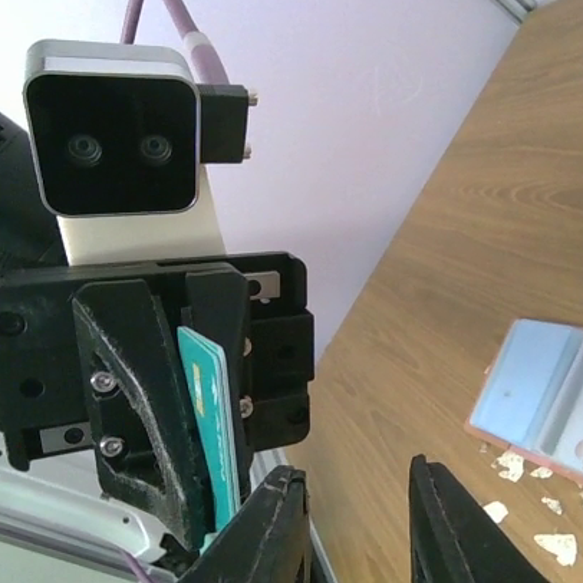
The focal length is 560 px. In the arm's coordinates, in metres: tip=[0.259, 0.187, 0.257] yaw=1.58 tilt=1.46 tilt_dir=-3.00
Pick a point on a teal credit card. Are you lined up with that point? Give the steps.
Teal credit card: pixel (203, 355)
Spot straight below the gripper: right of the image
Offset right in the image: about -0.013 m
Offset up in the image: about 0.026 m
Image right, in the arm's axes = (cos(yaw), sin(yaw)) = (cos(1.58), sin(1.58)) = (-0.009, 1.000)
Image up, in the arm's axes = (-sin(yaw), cos(yaw)) = (-1.000, -0.009)
Move = offset right * image right + offset up * image up = -0.013 * (-0.009, 1.000) + 0.026 * (-1.000, -0.009) = (-0.026, -0.013) m
New position = tip + move = (0.259, 0.187) + (-0.026, -0.013) = (0.233, 0.174) m
Distance to move = sqrt((-0.026)^2 + (-0.013)^2) = 0.029 m
Lined up (within 0.02 m)? 0.029 >= 0.02, so no
